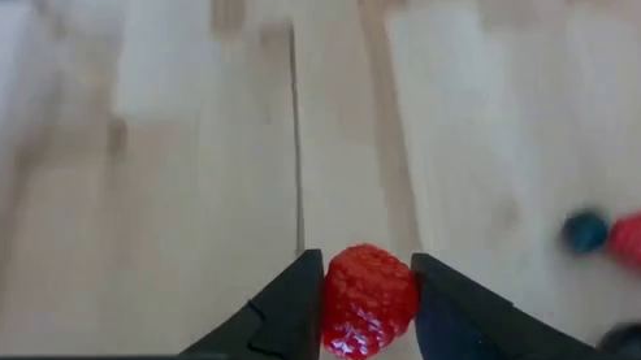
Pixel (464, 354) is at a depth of 3 inches.
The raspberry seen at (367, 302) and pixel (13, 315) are 6 inches apart.
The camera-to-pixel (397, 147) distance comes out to 7 inches.
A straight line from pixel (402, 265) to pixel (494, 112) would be 4 inches long.
